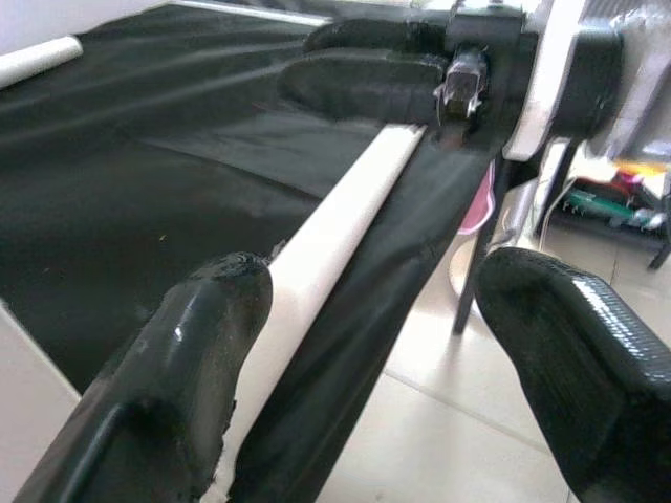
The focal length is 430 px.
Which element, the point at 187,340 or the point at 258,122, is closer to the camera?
the point at 187,340

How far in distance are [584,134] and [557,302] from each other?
0.118 m

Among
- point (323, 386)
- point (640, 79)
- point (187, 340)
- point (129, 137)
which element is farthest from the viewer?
point (129, 137)

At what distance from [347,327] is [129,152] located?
0.871 ft

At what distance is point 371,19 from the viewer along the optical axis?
6.74 inches

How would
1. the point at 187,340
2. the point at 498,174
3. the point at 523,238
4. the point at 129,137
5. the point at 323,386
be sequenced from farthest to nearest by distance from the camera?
the point at 523,238
the point at 498,174
the point at 129,137
the point at 323,386
the point at 187,340

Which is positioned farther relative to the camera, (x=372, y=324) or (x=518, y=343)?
(x=372, y=324)

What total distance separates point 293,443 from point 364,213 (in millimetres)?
143

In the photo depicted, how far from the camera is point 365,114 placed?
17.0 cm

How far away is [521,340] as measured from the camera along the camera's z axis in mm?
84

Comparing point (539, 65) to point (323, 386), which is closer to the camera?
point (539, 65)

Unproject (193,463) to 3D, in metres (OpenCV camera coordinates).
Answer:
(-0.022, 0.032, 0.063)

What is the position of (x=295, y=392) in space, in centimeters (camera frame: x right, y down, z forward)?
(-2.1, 6.6, 19.5)

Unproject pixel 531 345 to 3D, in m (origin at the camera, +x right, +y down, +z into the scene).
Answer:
(0.036, 0.018, 0.080)

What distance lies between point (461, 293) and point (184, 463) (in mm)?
933

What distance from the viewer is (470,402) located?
0.863 metres

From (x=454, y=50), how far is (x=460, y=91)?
2.2cm

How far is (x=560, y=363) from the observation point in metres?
0.070

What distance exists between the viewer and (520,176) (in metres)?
0.696

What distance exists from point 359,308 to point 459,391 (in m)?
0.741

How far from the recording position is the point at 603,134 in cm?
15.9

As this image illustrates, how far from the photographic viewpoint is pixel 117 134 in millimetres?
396

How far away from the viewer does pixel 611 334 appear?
62 mm
